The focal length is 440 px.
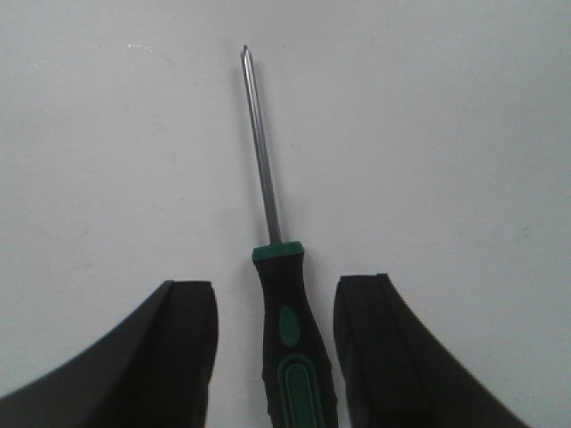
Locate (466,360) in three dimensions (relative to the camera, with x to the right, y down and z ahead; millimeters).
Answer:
(96, 85, 226)

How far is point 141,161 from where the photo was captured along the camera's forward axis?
234mm

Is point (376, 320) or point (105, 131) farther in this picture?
point (105, 131)

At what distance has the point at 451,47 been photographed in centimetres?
23.6

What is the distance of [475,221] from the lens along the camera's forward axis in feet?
0.753

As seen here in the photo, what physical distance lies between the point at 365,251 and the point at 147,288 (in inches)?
4.53

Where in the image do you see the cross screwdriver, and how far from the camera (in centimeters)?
[285,333], 19.7 centimeters

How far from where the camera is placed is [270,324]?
0.200 metres

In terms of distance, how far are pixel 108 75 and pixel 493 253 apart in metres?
0.223

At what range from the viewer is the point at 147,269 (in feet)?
0.757

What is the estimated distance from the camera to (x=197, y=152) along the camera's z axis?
0.768 ft

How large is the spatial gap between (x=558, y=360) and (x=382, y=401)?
20.9 centimetres

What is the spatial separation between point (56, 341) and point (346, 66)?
0.687 feet

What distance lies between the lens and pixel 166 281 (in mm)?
106

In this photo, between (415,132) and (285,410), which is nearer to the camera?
(285,410)

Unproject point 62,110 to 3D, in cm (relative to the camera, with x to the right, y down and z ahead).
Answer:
(-11.5, -4.5, 23.6)

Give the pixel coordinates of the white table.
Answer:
(88, 134)

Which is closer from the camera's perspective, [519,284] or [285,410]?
[285,410]

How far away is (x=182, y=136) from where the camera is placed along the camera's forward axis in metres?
0.234
